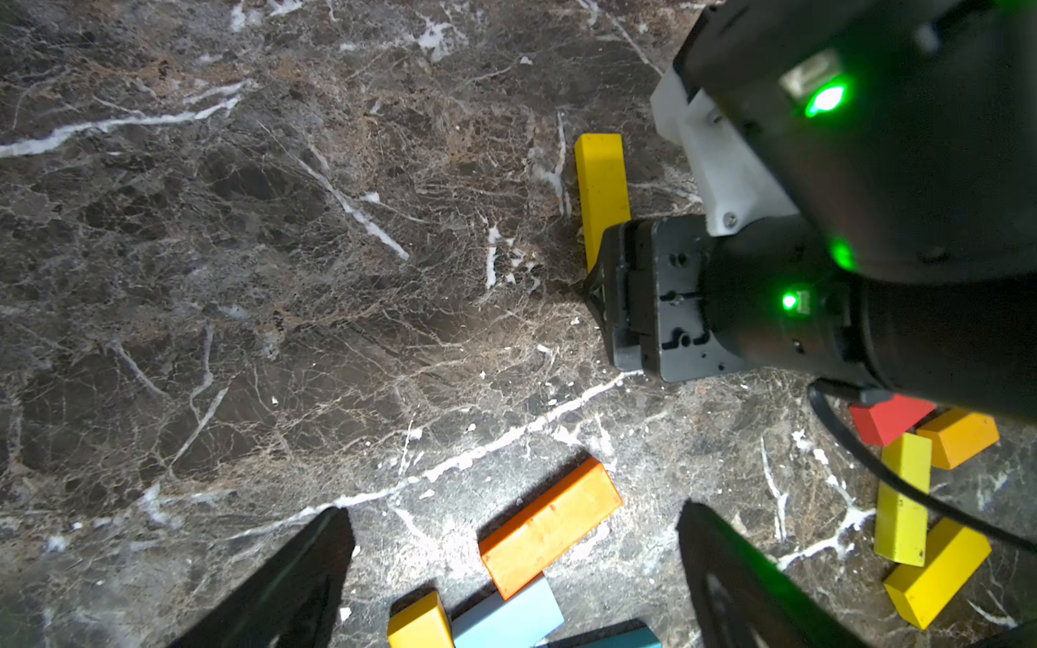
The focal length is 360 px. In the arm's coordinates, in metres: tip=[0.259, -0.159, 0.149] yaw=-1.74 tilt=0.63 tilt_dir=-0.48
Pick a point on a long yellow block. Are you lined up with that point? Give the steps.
Long yellow block: at (419, 626)
Where the gripper would land, going straight down: (464, 429)
Gap right in the picture ≈ -0.025 m
Gap up in the picture ≈ -0.096 m
Picture right, in the arm's axes = (cos(yaw), sin(yaw)) = (cos(-1.74), sin(-1.74)) = (-0.168, -0.986)
Picture up, in the arm's axes = (-sin(yaw), cos(yaw)) = (0.986, -0.168)
Move = gap right × picture right + gap up × picture up = -0.025 × (-0.168, -0.986) + (-0.096) × (0.986, -0.168) = (-0.090, 0.041) m
Target = tip + move = (0.259, -0.159) + (-0.090, 0.041) = (0.169, -0.118) m
Length of the move = √((-0.090)² + 0.041²) = 0.099 m
Lined up (within 0.02 m)? 0.099 ≥ 0.02, so no
